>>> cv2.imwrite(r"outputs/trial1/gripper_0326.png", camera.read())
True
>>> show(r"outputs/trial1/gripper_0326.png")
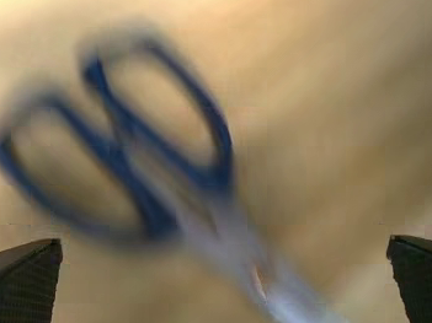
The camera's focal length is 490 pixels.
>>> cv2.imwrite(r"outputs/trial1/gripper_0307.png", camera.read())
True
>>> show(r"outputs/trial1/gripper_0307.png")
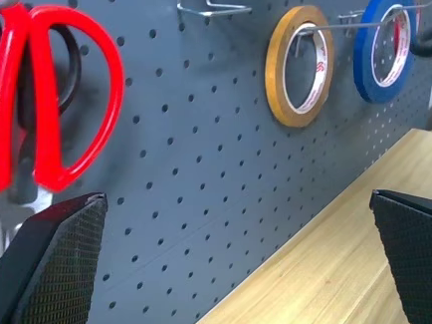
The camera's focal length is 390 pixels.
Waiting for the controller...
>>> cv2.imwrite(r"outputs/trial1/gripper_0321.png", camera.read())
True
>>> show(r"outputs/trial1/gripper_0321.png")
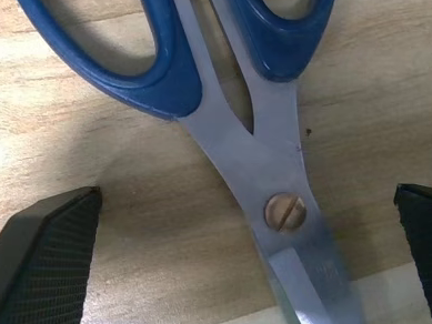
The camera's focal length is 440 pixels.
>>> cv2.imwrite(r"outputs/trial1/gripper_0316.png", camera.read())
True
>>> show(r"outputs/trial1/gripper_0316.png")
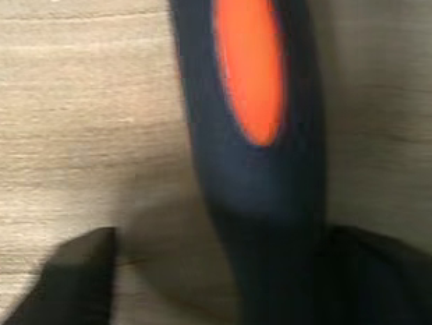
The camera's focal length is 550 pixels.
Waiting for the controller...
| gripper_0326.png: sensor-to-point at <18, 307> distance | 7.4 cm |
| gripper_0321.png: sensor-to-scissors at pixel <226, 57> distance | 10.6 cm |
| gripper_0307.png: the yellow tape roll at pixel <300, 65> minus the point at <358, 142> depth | -15.3 cm |
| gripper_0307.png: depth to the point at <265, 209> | 38.7 cm |
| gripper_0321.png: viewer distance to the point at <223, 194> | 10.6 cm |
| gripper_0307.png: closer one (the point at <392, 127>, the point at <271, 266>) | the point at <271, 266> |
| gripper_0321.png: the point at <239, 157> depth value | 10.1 cm |
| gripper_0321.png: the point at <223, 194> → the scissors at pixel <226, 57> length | 3.4 cm |
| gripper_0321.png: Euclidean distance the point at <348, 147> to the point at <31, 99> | 7.8 cm |
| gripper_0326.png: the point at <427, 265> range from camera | 8.9 cm |
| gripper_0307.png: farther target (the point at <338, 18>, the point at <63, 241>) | the point at <338, 18> |
